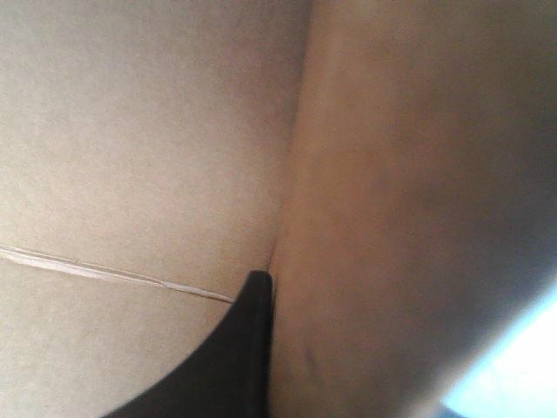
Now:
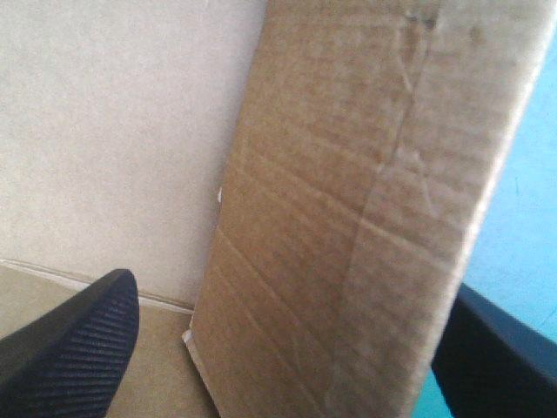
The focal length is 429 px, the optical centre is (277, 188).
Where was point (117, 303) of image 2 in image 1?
on the gripper
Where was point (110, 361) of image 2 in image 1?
on the gripper
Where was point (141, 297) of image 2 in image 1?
[197, 285]
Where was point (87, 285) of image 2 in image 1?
[164, 277]
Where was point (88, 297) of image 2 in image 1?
on the gripper
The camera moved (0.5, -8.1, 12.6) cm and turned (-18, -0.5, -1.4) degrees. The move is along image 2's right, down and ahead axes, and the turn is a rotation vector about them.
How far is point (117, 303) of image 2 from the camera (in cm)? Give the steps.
Match in image 1: it moves with the camera, so can't triangulate
Depth by eye: about 10.7 cm
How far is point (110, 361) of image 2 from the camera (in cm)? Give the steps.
Match in image 1: it moves with the camera, so can't triangulate
Depth by eye: about 10.4 cm
